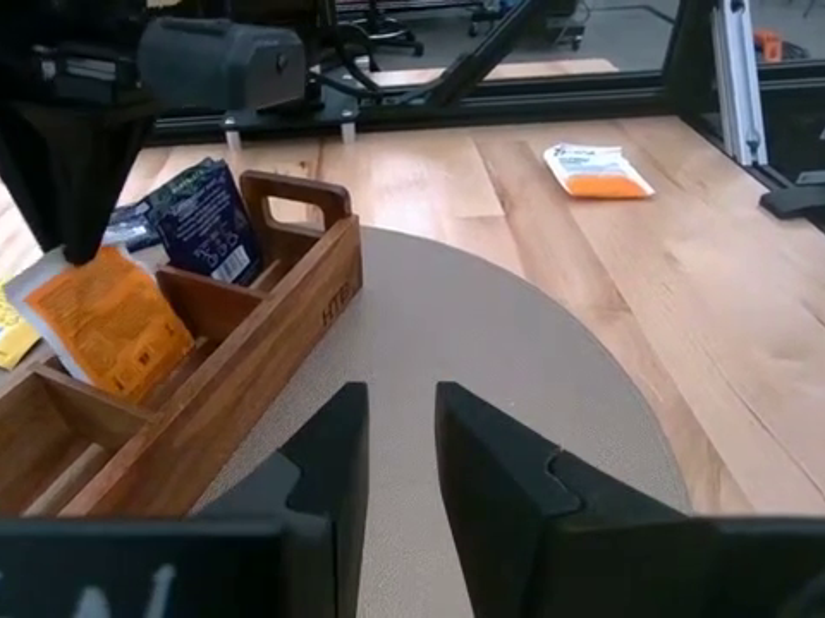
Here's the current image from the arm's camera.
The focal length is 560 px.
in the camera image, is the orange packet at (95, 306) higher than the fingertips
Yes.

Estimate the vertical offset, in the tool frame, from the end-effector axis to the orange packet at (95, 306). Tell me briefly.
Go 0.9 inches down.

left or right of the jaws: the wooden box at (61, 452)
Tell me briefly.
Left for the wooden box.

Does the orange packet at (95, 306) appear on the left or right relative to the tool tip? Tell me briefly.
My answer: left.

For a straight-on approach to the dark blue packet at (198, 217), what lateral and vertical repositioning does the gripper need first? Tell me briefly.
Shift 3.6 inches to the left and 0.2 inches up.

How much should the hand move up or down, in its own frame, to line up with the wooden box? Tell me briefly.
Offset is 3.3 inches down.

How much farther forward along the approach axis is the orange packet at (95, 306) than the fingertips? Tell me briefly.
Estimated 5.2 inches.

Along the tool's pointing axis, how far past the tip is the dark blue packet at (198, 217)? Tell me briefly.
Around 7.6 inches to go.

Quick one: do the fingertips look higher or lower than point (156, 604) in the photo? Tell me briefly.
In the photo, the fingertips appear higher than point (156, 604).

